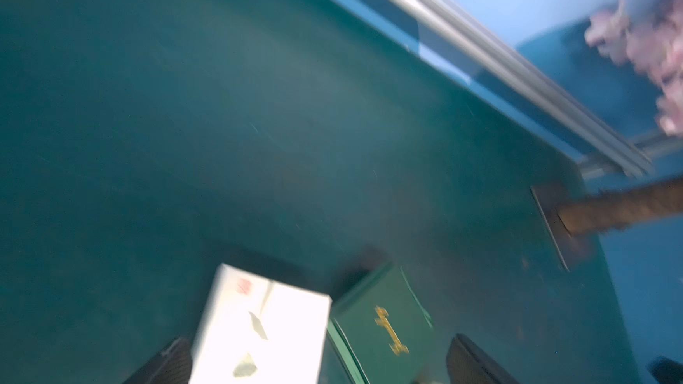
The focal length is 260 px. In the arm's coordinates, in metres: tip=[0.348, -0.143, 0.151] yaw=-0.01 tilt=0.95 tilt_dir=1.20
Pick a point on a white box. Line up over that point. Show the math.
White box: pixel (257, 347)
Going straight down, the gripper lands at: (255, 321)
Gap right in the picture ~ 0.002 m
Gap up in the picture ~ -0.015 m
Picture right, in the arm's axes = (cos(yaw), sin(yaw)) = (cos(-0.01), sin(-0.01)) = (1.000, -0.010)
Picture up, in the arm's axes = (-sin(yaw), cos(yaw)) = (0.010, 1.000)
Move = gap right * picture right + gap up * picture up = 0.002 * (1.000, -0.010) + (-0.015) * (0.010, 1.000) = (0.002, -0.015) m
Target = tip + move = (0.348, -0.143) + (0.002, -0.015) = (0.350, -0.158) m
Length of the move = sqrt(0.002**2 + (-0.015)**2) = 0.015 m
Lined up already (within 0.02 m)? 0.015 < 0.02, so yes
